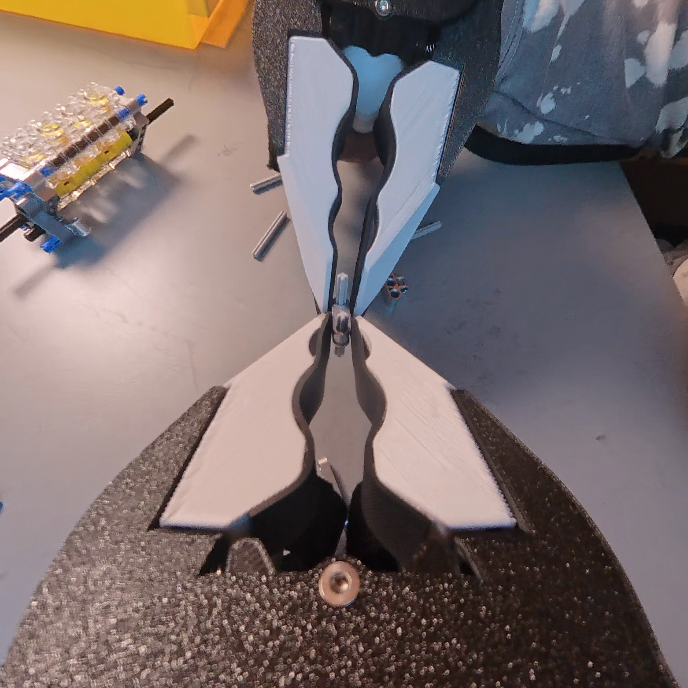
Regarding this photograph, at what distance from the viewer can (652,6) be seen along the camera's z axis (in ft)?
0.769

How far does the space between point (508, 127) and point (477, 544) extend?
302mm

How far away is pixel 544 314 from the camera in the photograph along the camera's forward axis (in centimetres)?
22.1

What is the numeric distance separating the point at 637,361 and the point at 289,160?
0.225 meters

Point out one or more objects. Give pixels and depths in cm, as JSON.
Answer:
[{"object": "axle", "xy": [343, 286], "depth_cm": 15.2}, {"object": "small thin grey beam", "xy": [341, 323], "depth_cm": 14.2}, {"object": "grey table", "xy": [519, 348], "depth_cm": 20.6}]

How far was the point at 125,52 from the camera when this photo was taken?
0.293m

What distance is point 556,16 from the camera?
221 millimetres

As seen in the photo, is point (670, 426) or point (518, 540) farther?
point (670, 426)

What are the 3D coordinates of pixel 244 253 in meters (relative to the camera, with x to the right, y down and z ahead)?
(-0.060, -0.054, 0.215)

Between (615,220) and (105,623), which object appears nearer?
(105,623)

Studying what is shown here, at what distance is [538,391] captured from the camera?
0.194 metres

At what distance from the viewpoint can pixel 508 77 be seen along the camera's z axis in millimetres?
240

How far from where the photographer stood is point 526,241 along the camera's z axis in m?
0.249

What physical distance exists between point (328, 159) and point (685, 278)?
291 millimetres

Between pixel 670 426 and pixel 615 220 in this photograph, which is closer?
pixel 670 426

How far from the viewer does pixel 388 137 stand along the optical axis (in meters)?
0.148

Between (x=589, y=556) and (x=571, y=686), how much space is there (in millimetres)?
22

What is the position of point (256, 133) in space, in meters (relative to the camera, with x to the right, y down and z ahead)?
(-0.064, -0.154, 0.268)
